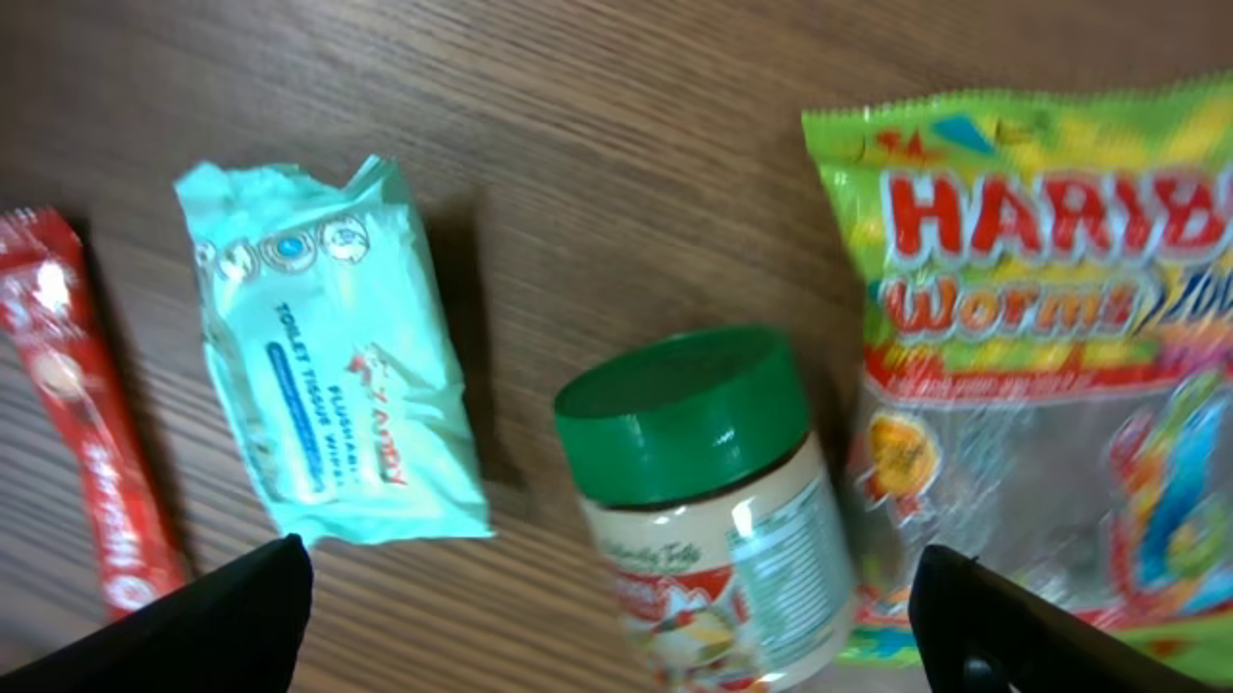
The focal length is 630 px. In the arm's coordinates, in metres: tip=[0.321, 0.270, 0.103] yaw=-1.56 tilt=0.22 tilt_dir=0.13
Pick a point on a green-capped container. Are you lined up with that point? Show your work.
Green-capped container: pixel (682, 416)
Going straight down, the gripper lands at: (618, 447)
Gap right in the image ≈ 0.015 m
Gap up in the image ≈ 0.009 m
Image right, in the arm's axes = (cos(yaw), sin(yaw)) = (cos(-1.56), sin(-1.56)) = (0.011, -1.000)
Image up, in the arm's axes = (-sin(yaw), cos(yaw)) = (1.000, 0.011)
Move = gap right × image right + gap up × image up = 0.015 × (0.011, -1.000) + 0.009 × (1.000, 0.011) = (0.009, -0.015) m
New position = tip + move = (0.321, 0.270) + (0.009, -0.015) = (0.330, 0.255) m
Length of the move = √(0.009² + (-0.015)²) = 0.017 m
Lined up (within 0.02 m)? 0.017 < 0.02, so yes
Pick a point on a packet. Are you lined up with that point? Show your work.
Packet: pixel (332, 362)
Going straight down, the gripper lands at: (618, 447)
Gap right in the image ≈ -0.086 m
Gap up in the image ≈ 0.010 m
Image right, in the arm's axes = (cos(yaw), sin(yaw)) = (cos(-1.56), sin(-1.56)) = (0.011, -1.000)
Image up, in the arm's axes = (-sin(yaw), cos(yaw)) = (1.000, 0.011)
Move = gap right × image right + gap up × image up = -0.086 × (0.011, -1.000) + 0.010 × (1.000, 0.011) = (0.009, 0.086) m
New position = tip + move = (0.321, 0.270) + (0.009, 0.086) = (0.330, 0.356) m
Length of the move = √(0.009² + 0.086²) = 0.086 m
Lined up (within 0.02 m)? 0.086 ≥ 0.02, so no
